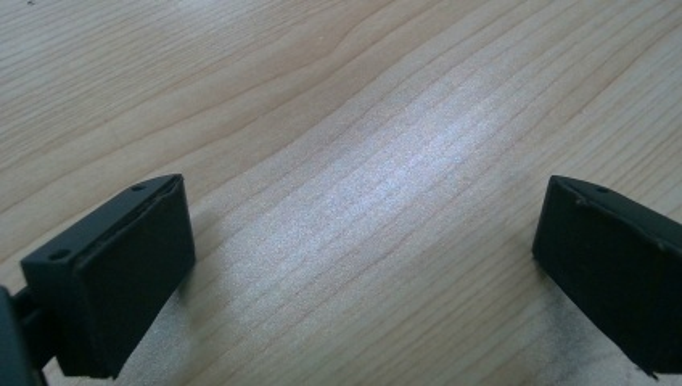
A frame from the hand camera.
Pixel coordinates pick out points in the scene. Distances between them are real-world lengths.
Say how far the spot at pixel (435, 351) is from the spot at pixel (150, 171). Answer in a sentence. The segment joining the spot at pixel (435, 351) and the spot at pixel (150, 171) has a length of 9.7 cm.
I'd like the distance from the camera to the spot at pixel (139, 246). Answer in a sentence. Judging by eye, the spot at pixel (139, 246) is 6.6 cm from the camera.
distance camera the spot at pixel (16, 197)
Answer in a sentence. Along the camera's viewing axis, the spot at pixel (16, 197) is 10.3 cm out.
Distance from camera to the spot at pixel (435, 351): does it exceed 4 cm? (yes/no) Yes.
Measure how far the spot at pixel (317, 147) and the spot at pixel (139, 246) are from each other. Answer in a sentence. Measured in 3D, the distance from the spot at pixel (317, 147) to the spot at pixel (139, 246) is 5.9 cm.
